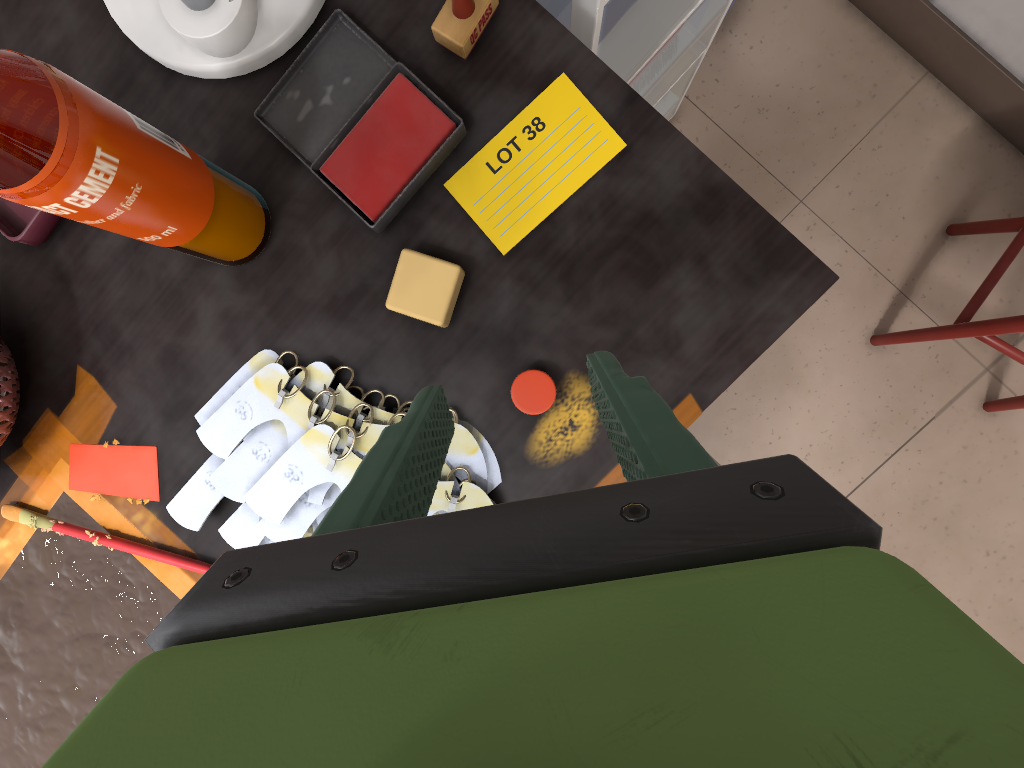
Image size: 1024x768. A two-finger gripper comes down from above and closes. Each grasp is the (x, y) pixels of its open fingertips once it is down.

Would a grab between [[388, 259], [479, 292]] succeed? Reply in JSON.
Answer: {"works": true}

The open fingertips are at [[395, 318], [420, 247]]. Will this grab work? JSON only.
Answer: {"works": true}

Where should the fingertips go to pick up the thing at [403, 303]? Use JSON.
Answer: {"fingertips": [[387, 277], [470, 304]]}

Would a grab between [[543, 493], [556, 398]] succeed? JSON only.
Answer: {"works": false, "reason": "finger_hits_object"}

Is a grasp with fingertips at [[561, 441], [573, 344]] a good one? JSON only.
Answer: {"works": false, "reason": "slips"}

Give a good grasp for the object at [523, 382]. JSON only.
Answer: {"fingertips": [[503, 373], [564, 408]]}

